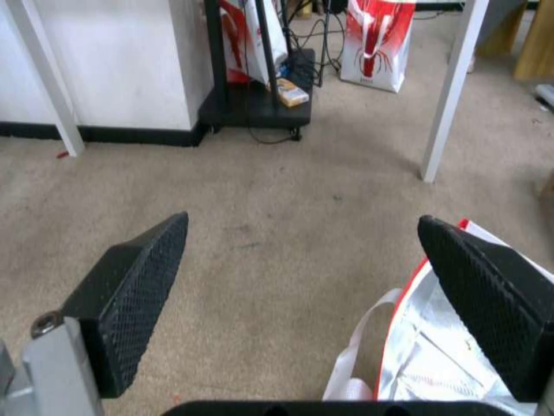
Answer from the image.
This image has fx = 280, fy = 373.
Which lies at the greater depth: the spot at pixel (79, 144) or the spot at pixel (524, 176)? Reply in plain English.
My answer is the spot at pixel (79, 144).

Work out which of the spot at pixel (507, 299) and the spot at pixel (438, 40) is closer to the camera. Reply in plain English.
I'd say the spot at pixel (507, 299).

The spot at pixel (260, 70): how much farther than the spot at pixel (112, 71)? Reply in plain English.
My estimate is 0.156 meters.

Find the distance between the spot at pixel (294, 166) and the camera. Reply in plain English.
Close to 0.921 meters.

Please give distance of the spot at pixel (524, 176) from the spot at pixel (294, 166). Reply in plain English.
Around 0.715 meters.

